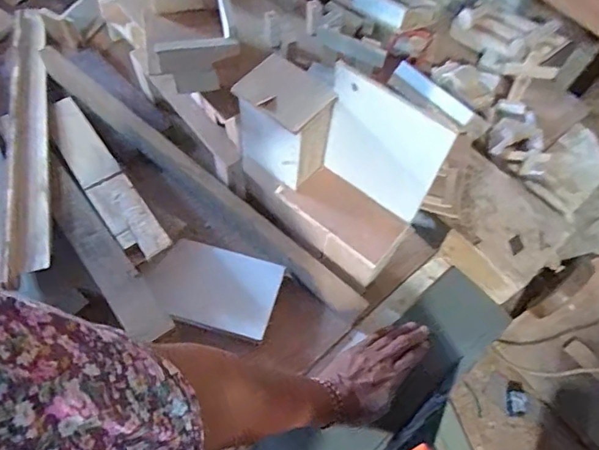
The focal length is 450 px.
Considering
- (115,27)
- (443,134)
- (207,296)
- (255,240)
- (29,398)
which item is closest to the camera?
(29,398)

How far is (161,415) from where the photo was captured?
239mm

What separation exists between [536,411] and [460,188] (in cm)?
98.1

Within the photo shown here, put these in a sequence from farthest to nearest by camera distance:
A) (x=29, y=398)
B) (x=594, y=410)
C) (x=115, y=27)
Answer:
(x=594, y=410) → (x=115, y=27) → (x=29, y=398)

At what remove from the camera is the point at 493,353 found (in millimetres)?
1265

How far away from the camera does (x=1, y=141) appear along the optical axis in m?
0.582

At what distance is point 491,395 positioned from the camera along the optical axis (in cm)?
125.0

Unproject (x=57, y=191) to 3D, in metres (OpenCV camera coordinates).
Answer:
(-0.296, -0.042, 0.556)

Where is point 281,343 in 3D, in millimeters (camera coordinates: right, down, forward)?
(-21, 141, 541)

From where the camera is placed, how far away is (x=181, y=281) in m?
0.511

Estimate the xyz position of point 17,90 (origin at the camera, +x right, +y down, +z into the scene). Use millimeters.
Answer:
(-404, -193, 650)

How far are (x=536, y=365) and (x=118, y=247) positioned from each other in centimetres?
117.6

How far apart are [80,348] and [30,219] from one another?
37.9 cm

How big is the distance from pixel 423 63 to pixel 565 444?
3.517 ft

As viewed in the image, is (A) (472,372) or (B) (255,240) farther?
(A) (472,372)

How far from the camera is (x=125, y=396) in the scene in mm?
219

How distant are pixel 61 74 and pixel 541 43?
771 mm

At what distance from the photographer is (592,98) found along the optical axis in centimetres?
86.5

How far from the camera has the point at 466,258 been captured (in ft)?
1.863

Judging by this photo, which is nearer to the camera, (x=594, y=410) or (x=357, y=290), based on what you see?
(x=357, y=290)

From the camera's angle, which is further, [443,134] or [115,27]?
[115,27]

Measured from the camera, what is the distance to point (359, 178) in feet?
1.650

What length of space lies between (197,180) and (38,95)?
0.263 m
